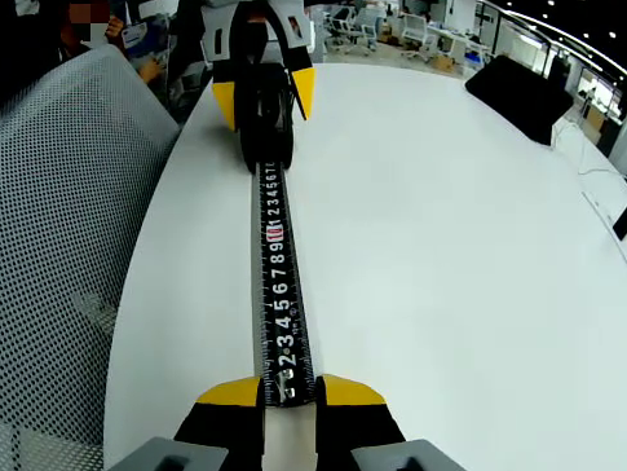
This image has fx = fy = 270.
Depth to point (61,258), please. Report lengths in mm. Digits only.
137
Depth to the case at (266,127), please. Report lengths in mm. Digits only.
212
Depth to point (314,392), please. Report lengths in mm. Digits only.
110
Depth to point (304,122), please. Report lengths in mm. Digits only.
299
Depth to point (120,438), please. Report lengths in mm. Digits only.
91
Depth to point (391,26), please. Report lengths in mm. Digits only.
3338
